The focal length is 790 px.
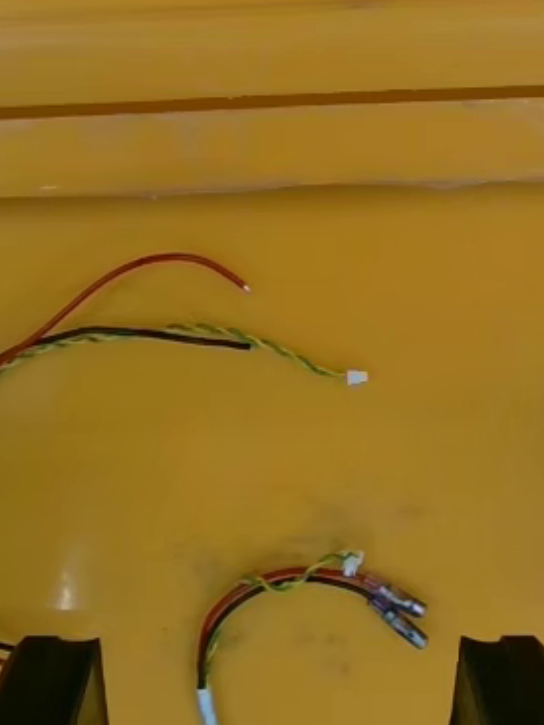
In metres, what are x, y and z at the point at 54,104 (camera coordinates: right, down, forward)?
(-0.041, -0.049, 0.145)

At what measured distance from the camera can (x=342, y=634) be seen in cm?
26.8

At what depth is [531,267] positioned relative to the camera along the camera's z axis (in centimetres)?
22.0

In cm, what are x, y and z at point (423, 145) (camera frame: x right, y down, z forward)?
(2.9, -4.1, 14.5)

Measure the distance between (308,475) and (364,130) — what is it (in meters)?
0.13

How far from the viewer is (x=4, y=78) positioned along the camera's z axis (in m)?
0.14

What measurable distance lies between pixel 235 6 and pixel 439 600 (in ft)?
0.63

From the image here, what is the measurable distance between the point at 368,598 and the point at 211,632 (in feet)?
0.17

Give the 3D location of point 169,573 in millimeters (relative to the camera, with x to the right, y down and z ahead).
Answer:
(-33, 67, 261)

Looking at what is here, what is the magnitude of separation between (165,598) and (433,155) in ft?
0.58

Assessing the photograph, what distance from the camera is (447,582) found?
26.0 cm

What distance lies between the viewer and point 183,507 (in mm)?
251

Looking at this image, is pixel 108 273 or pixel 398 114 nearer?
pixel 398 114

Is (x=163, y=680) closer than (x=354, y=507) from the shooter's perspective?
No

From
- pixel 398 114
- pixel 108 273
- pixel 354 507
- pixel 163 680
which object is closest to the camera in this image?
pixel 398 114

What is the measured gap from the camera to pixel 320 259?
8.67 inches

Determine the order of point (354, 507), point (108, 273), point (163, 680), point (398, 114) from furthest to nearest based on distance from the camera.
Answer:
point (163, 680) → point (354, 507) → point (108, 273) → point (398, 114)

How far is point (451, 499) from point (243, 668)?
0.303 ft

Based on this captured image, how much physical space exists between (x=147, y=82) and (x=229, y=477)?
136 mm

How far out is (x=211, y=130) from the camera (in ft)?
0.48

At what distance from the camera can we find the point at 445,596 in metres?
0.26

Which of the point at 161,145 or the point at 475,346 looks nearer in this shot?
the point at 161,145

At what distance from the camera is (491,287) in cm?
22.2
